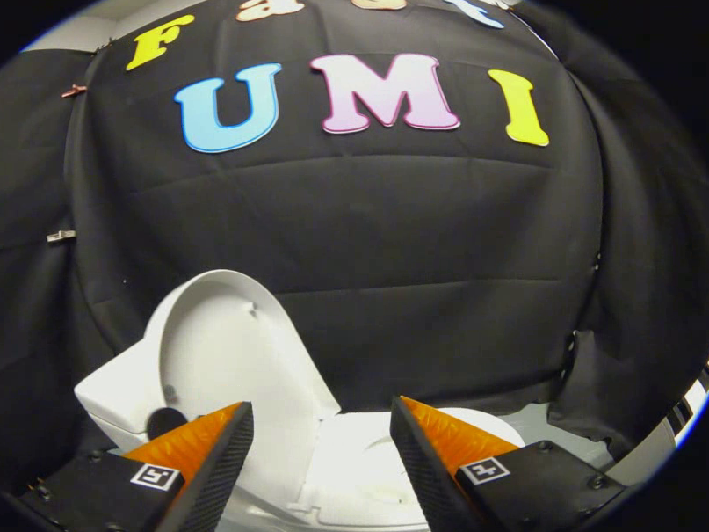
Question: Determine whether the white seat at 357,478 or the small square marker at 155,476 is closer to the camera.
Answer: The small square marker.

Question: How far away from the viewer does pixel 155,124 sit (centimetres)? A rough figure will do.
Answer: 59 cm.

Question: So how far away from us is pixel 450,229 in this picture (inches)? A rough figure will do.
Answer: 28 in.

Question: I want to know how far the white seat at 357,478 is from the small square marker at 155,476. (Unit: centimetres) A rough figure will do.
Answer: 48 cm.

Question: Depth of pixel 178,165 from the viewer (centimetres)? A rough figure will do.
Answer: 63 cm.

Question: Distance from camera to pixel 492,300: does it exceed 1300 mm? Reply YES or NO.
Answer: NO.

